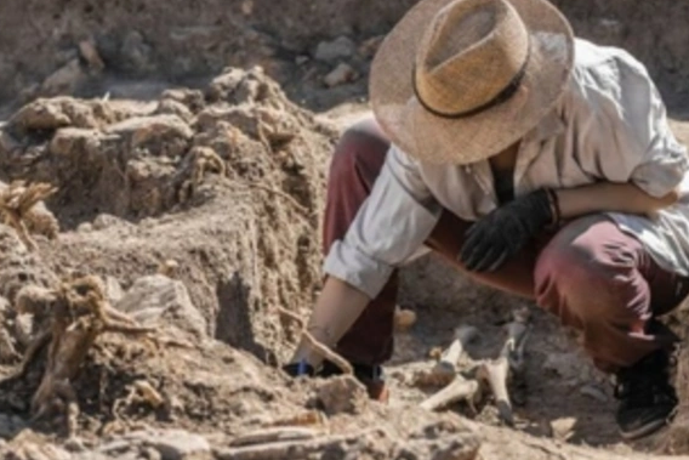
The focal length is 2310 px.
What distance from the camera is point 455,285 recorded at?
24.2 ft

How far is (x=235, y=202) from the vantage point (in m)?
6.75

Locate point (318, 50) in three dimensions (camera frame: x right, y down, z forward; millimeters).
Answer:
(-104, -719, 9275)

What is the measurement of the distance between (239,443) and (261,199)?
269 centimetres

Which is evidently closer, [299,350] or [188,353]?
[188,353]

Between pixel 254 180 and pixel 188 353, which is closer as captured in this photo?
pixel 188 353

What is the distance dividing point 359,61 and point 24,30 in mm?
1493

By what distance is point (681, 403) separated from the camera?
591 cm

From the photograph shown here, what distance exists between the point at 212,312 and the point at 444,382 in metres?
0.81

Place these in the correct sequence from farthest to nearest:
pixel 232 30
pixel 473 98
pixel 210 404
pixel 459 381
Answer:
1. pixel 232 30
2. pixel 459 381
3. pixel 473 98
4. pixel 210 404

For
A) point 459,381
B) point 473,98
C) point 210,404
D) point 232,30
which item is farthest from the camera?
point 232,30

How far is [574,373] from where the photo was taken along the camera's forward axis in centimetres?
688

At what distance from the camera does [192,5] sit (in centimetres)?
957

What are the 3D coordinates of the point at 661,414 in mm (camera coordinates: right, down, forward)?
(828, 482, 6005)

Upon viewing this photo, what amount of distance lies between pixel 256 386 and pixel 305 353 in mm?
1121

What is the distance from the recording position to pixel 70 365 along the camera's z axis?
466cm

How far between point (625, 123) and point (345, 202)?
0.87 metres

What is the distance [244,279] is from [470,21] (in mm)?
1328

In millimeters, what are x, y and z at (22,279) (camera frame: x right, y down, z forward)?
(-763, 118, 5526)

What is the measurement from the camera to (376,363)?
6.11 metres

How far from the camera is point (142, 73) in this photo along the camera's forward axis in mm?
9420

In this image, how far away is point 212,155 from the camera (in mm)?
6872
